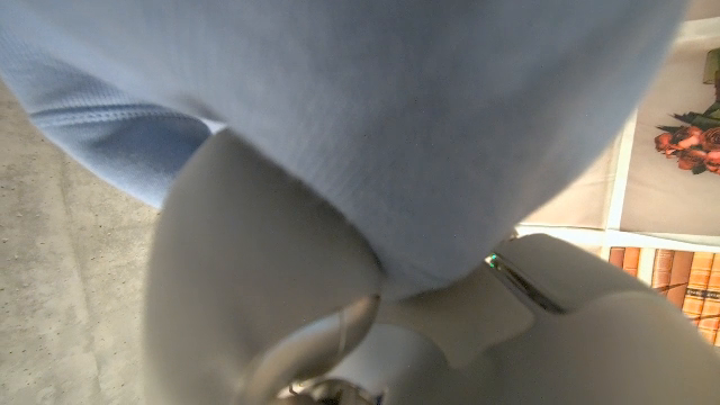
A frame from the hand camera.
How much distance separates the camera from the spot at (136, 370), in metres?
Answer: ~0.796 metres
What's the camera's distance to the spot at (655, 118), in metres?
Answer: ~0.270 metres
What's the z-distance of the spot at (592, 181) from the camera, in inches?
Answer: ~11.8 inches
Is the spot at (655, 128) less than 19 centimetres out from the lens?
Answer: No
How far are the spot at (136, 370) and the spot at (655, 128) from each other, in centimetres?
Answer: ~128.2 centimetres
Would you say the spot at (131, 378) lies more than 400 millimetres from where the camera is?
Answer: Yes
